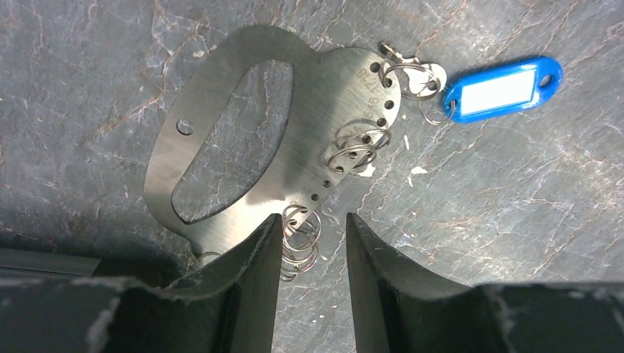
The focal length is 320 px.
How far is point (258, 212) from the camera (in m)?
0.171
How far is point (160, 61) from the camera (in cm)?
13.1
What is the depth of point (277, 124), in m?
0.145
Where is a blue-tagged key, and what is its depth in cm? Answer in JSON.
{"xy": [501, 91], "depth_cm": 13.3}
